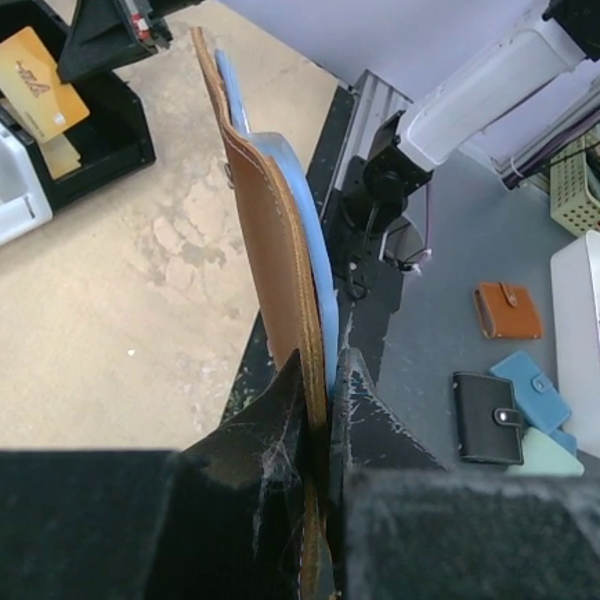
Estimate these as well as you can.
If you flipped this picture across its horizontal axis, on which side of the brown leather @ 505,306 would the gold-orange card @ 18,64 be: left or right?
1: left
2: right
1
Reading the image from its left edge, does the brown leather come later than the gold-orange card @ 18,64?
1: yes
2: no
1
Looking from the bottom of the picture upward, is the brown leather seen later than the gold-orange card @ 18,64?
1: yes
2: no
2
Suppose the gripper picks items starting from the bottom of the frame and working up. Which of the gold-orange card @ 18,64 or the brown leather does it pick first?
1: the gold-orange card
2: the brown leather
2
